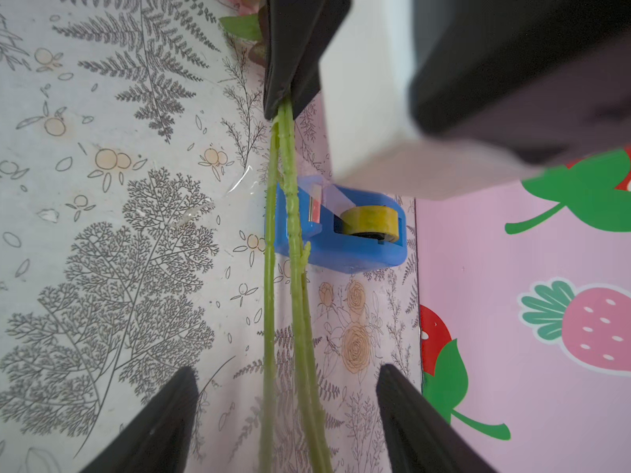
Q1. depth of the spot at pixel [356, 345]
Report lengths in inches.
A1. 9.8 inches

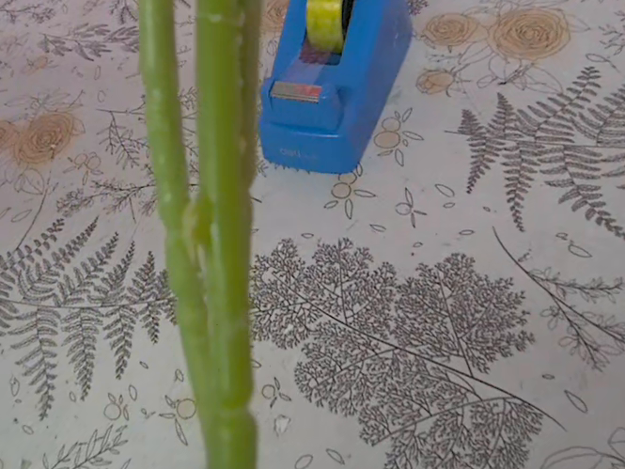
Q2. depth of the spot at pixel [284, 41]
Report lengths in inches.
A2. 13.1 inches

